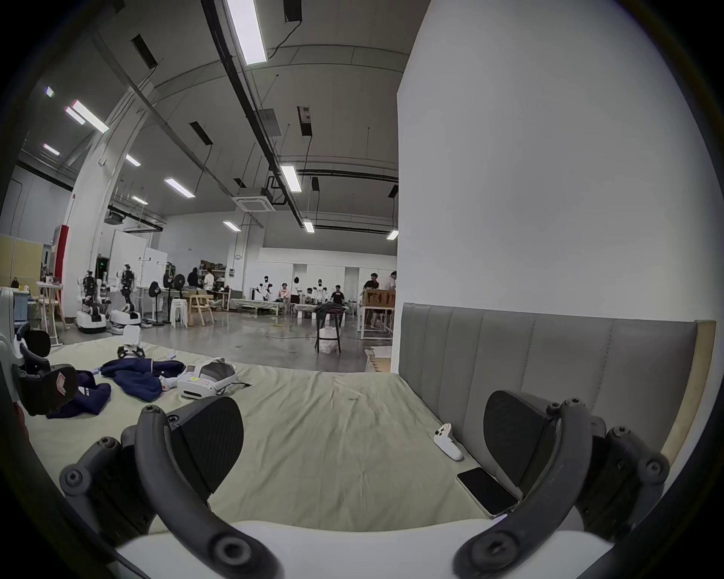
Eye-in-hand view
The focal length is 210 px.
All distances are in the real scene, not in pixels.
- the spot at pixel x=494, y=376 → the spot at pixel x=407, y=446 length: 31.4 centimetres
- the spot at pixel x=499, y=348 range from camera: 33.5 centimetres
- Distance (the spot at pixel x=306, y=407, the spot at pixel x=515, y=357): 64.6 centimetres
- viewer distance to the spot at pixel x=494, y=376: 33.3 centimetres
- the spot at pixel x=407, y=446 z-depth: 46.4 centimetres
